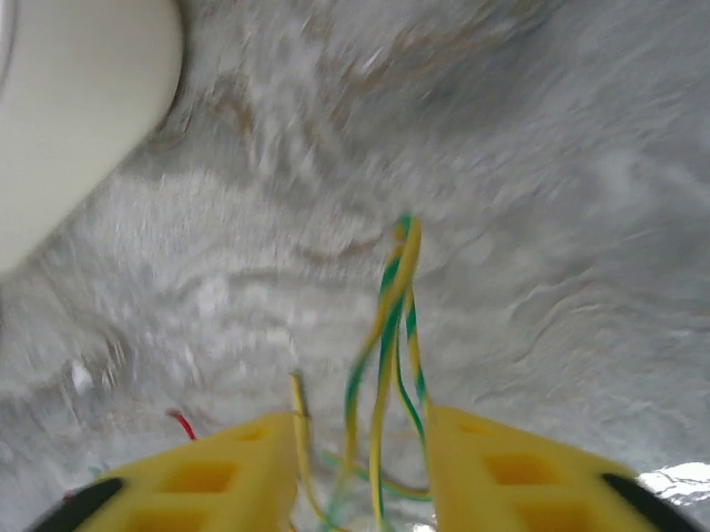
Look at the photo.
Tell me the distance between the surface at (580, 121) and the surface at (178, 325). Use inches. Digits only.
7.7

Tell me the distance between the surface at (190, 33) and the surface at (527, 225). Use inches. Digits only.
6.8

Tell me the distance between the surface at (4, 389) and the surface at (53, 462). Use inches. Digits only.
2.9

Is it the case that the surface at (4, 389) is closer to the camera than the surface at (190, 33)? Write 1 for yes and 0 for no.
0

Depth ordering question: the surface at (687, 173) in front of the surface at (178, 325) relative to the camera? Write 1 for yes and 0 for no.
1

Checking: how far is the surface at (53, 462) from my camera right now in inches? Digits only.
11.6

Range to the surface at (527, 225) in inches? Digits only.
5.3

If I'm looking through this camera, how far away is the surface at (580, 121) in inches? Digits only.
5.0

